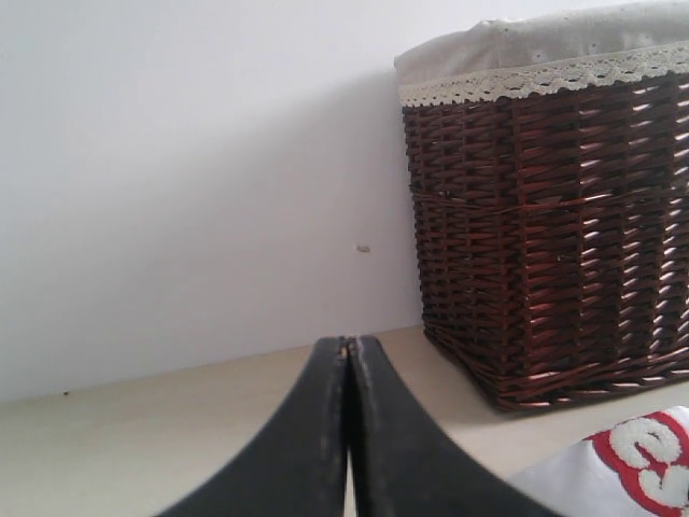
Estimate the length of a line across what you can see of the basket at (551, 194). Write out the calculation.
Real span ≈ 29.5 cm
Edge pixels: (546, 91), (565, 403)
Apparent span = √((565 − 546)² + (403 − 91)²) = 313 px
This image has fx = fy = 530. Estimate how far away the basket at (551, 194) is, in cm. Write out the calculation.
Depth = focal length × real span ÷ apparent span = 530 × 29.5 ÷ 313 = 50.0 cm
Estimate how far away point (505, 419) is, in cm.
51.8
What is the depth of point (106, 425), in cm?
58.3
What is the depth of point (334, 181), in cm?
67.4
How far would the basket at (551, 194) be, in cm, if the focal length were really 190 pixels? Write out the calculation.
Depth = focal length × real span ÷ apparent span = 190 × 29.5 ÷ 313 = 17.9 cm
